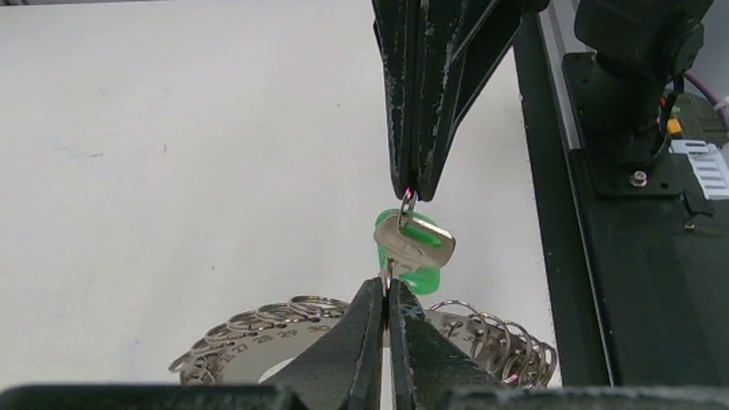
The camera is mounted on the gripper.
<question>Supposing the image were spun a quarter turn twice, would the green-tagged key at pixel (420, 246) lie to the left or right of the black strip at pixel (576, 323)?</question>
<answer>Right.</answer>
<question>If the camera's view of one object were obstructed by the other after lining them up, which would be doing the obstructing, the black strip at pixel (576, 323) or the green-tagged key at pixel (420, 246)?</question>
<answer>The green-tagged key.</answer>
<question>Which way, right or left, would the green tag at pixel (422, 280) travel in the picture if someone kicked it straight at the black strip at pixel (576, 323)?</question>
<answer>Right.</answer>
